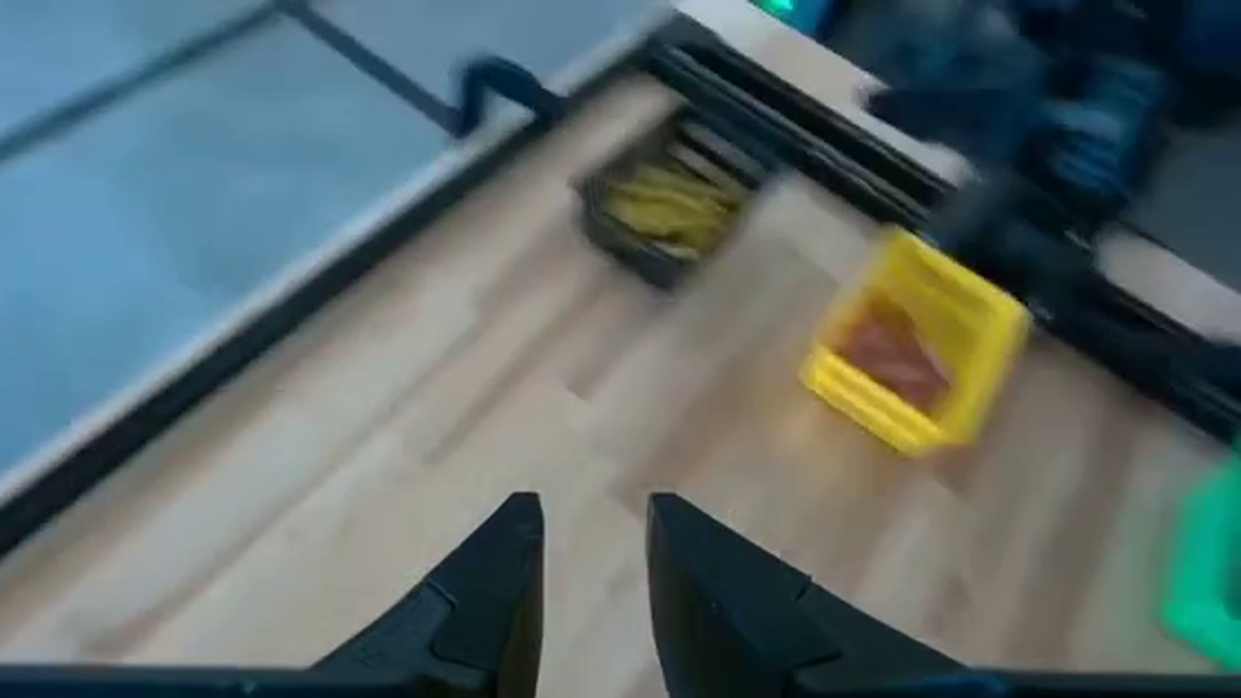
[request] Ignore everything else; how wide is the yellow tray?
[reply] 12.2 centimetres
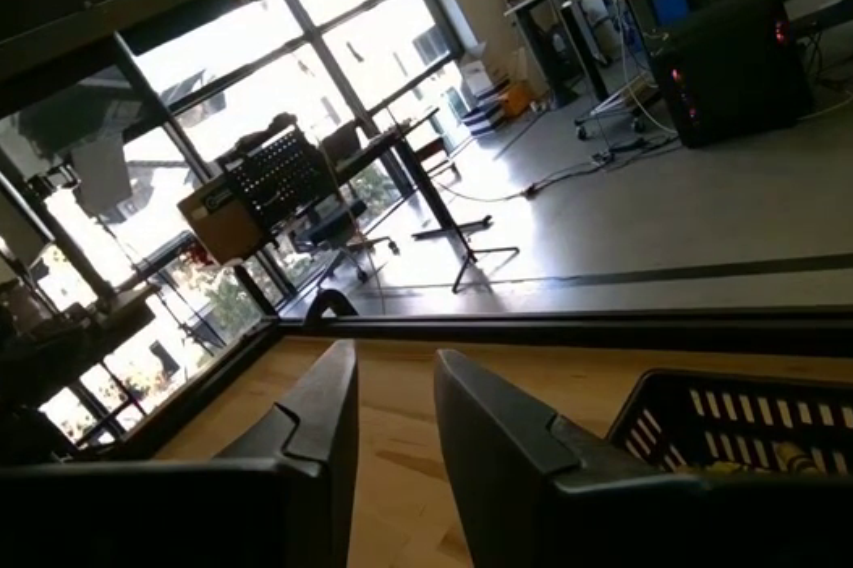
[request] Ignore everything else; how wide is the cardboard box at (217, 217)?
[reply] 26.4 centimetres
